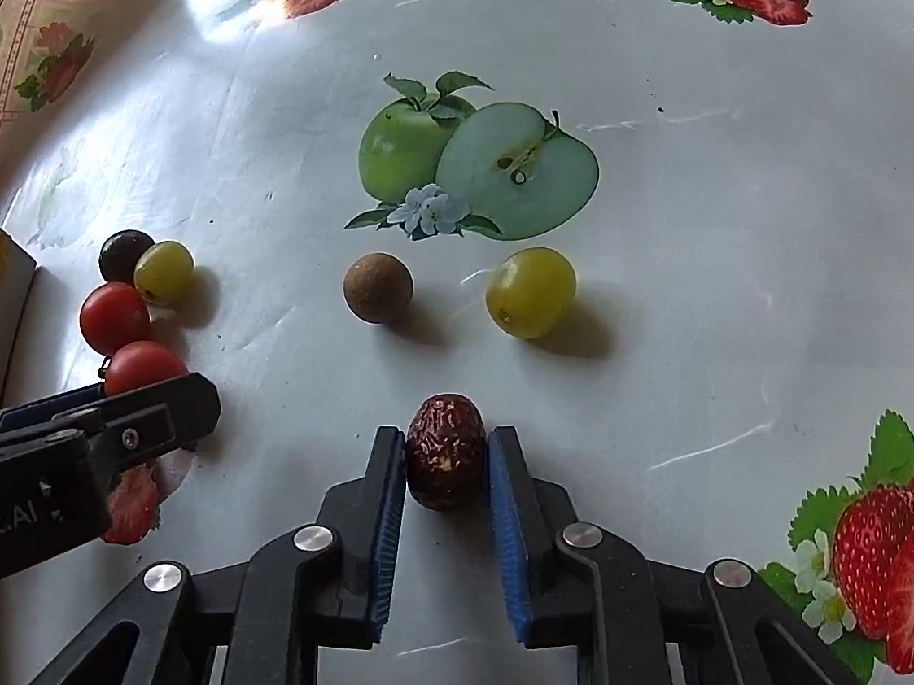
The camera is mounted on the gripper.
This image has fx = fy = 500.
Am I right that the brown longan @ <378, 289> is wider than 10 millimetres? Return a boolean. true
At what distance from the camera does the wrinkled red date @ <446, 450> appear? 114 millimetres
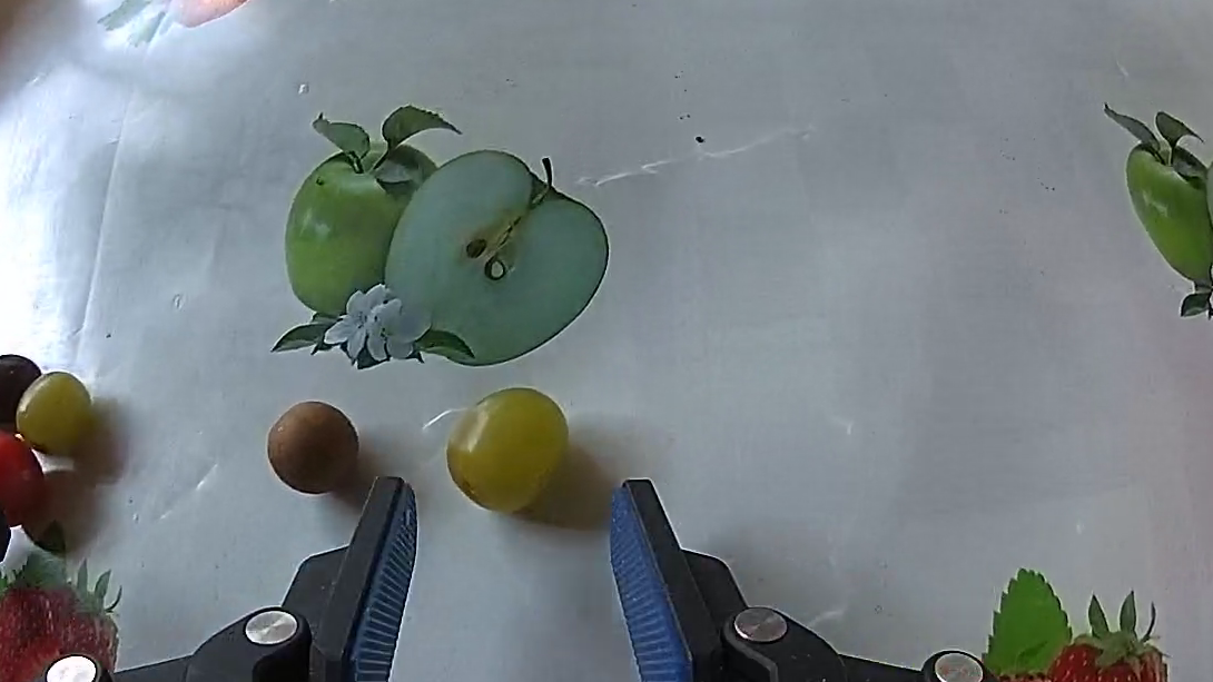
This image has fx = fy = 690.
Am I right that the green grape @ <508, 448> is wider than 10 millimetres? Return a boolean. true
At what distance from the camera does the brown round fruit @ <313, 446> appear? 147 millimetres
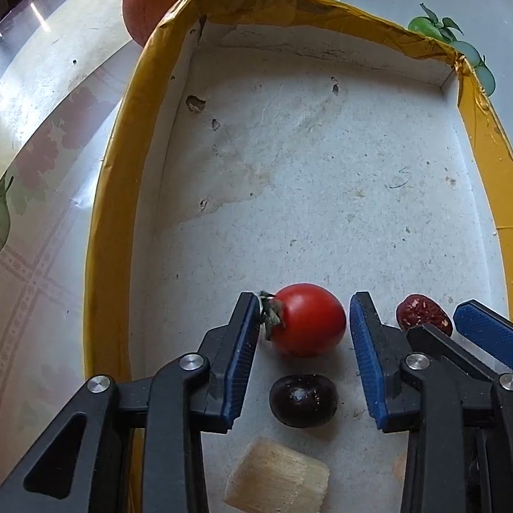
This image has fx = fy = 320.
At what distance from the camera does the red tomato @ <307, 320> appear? 104 millimetres
